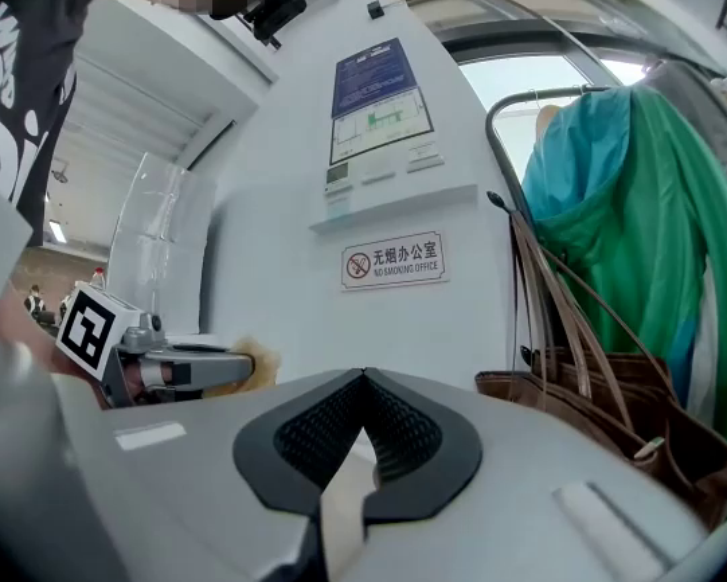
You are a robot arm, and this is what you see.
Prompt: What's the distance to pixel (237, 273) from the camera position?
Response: 27.5 in

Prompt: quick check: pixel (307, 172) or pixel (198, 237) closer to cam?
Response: pixel (307, 172)

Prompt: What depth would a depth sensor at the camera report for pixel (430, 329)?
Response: 15.8 in

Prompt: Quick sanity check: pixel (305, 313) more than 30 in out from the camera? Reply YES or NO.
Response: NO

